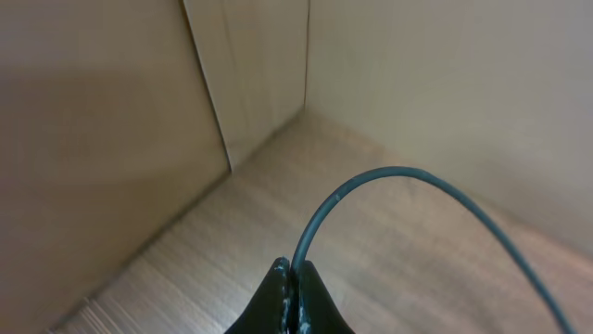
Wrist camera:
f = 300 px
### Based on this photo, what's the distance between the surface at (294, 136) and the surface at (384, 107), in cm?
9.5 cm

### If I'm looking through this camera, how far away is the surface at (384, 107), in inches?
10.5 in

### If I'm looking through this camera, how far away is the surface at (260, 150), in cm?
30.3 cm

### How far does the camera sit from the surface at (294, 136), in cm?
31.3 cm

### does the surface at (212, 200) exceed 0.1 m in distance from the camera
Yes

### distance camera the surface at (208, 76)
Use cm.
20.6 cm

